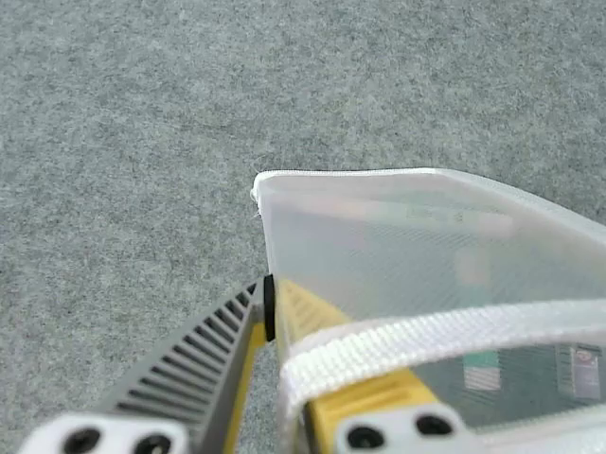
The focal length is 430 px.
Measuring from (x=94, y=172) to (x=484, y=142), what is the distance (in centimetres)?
26.2

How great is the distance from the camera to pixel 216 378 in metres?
0.089

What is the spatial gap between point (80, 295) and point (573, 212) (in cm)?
31.7

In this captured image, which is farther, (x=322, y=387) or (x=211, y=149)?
(x=211, y=149)

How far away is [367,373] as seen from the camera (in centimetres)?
8.5

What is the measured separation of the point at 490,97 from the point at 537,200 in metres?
0.079

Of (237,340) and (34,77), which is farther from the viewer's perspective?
(34,77)

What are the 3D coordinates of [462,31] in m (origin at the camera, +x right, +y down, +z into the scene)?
(0.124, -0.140, 0.315)

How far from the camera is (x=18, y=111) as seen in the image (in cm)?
29.0

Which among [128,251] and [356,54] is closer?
[128,251]

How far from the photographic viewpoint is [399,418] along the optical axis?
0.073 m

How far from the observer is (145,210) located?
278mm

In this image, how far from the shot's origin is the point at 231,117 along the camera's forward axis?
0.294 m

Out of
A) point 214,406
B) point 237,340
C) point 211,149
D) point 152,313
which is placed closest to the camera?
point 214,406

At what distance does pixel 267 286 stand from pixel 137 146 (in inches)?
7.67

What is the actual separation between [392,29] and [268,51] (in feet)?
0.301

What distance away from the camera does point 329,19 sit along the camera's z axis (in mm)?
314

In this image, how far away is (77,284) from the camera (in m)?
0.266

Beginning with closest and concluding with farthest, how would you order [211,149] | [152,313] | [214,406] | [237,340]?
[214,406] < [237,340] < [152,313] < [211,149]

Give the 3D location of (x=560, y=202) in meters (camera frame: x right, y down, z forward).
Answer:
(0.178, -0.014, 0.288)

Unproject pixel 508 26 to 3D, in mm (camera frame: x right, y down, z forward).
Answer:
(159, -144, 317)

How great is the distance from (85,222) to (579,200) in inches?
12.74

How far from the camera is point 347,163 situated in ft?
0.952
